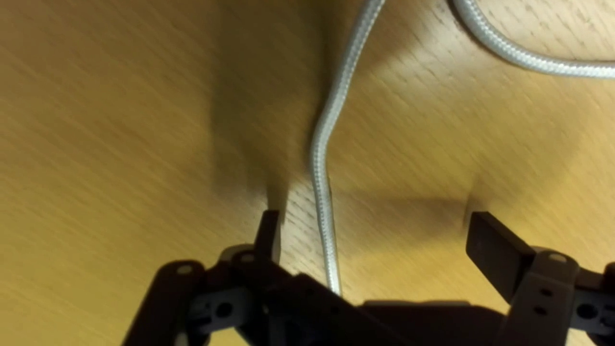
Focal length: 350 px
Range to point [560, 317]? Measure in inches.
Roughly 3.2 inches

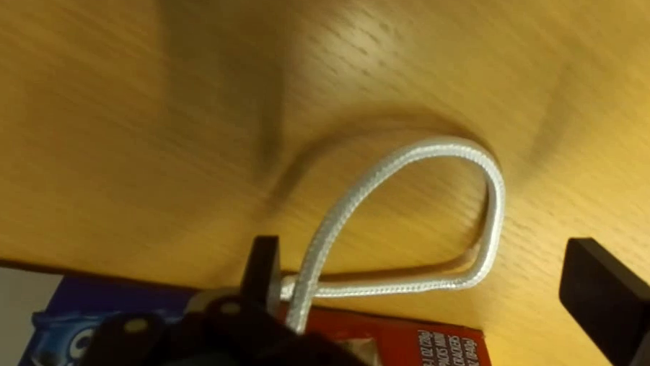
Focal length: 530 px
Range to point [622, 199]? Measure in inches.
Roughly 8.0 inches

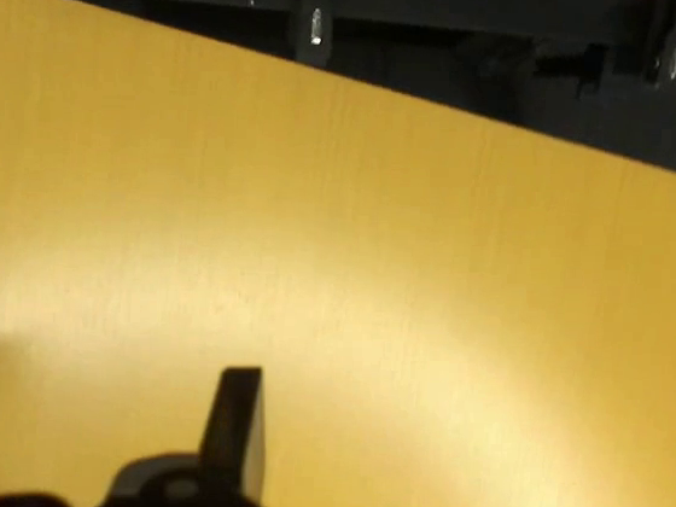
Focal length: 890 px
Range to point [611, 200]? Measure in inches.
Roughly 24.6 inches

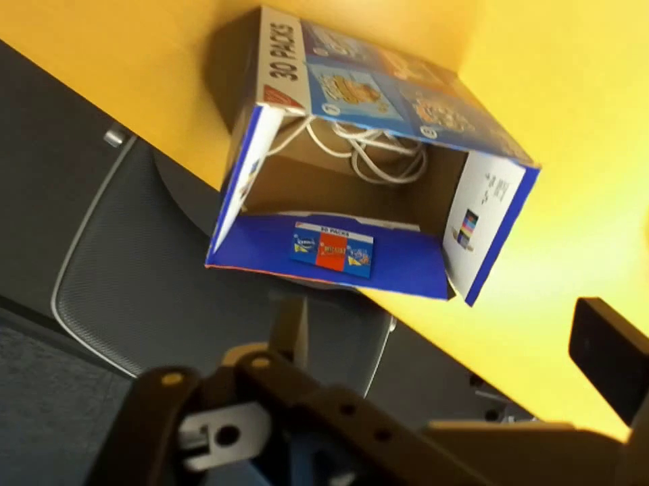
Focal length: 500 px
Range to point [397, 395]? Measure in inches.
Roughly 111.6 inches

